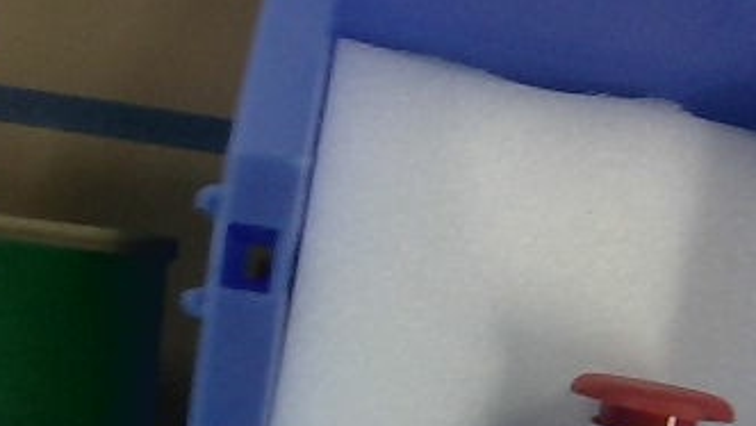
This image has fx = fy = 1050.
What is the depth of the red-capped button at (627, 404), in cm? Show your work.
Real size ≈ 3.2 cm
Edges: (577, 394), (709, 421)
Size in the image = sqrt((709 - 577)^2 + (421 - 394)^2) = 135 px
Distance = focal length * real size / size in the image = 1050 * 3.2 / 135 = 24.9 cm
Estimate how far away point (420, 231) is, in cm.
28.1
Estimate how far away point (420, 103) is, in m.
0.278
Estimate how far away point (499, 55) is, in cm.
27.3
